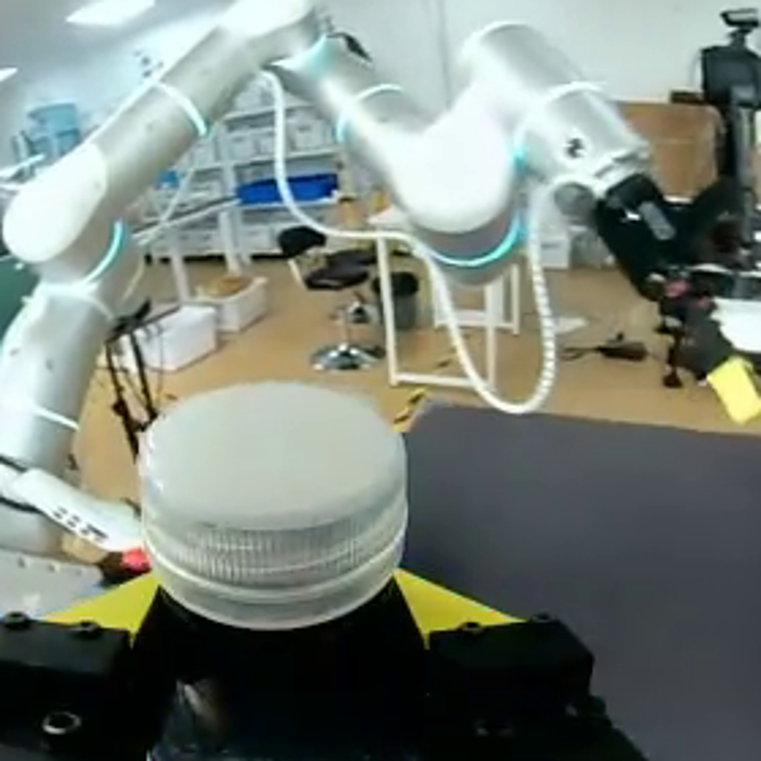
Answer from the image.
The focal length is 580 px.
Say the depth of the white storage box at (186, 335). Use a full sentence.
From the viewpoint of this photo, the white storage box at (186, 335) is 293.5 cm away.
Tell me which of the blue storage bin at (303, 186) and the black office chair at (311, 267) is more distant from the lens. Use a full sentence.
Comparing the black office chair at (311, 267) and the blue storage bin at (303, 186), the more distant object is the blue storage bin.
